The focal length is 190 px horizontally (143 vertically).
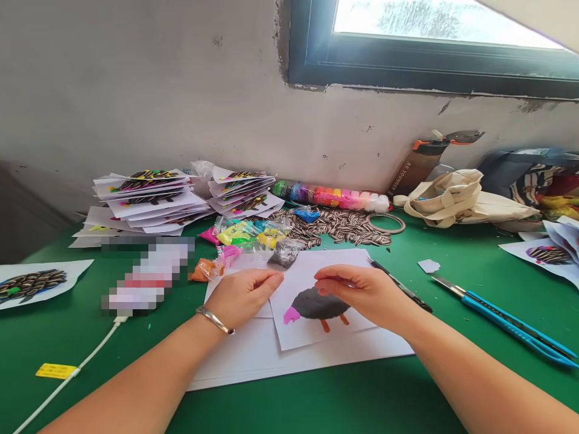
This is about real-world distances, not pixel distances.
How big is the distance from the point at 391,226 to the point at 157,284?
507 millimetres

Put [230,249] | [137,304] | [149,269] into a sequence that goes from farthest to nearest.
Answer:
[149,269], [230,249], [137,304]

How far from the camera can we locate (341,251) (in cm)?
38.3

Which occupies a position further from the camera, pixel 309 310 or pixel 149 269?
pixel 149 269

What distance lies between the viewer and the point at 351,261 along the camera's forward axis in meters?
0.364

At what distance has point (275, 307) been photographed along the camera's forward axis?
0.915ft

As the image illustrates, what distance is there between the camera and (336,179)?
56.8cm

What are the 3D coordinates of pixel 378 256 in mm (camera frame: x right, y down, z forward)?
(182, 108, 382)

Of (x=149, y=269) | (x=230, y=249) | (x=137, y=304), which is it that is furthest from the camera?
(x=149, y=269)

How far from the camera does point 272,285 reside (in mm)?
258

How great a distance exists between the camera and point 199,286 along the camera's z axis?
30.8cm

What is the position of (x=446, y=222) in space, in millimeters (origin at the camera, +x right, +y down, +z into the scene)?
(370, 15, 439)

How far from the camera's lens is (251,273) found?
0.820 ft

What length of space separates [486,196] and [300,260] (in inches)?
19.45

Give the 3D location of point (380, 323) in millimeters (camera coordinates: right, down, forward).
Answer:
(95, 147, 195)

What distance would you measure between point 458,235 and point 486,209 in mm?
93

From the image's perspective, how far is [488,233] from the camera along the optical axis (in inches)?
18.30

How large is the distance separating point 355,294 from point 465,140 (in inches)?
21.63

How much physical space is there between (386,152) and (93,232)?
69.6cm

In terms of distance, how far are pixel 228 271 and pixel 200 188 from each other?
290 mm

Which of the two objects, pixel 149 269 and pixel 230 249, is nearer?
pixel 230 249

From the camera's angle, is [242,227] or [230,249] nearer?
[230,249]

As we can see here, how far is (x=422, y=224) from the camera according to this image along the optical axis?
47.2 centimetres
